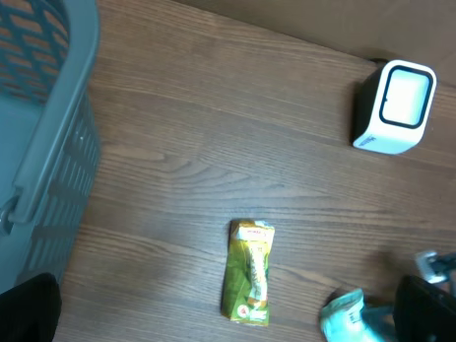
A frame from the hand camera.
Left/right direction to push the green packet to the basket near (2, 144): left.
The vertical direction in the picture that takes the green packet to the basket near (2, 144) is up.
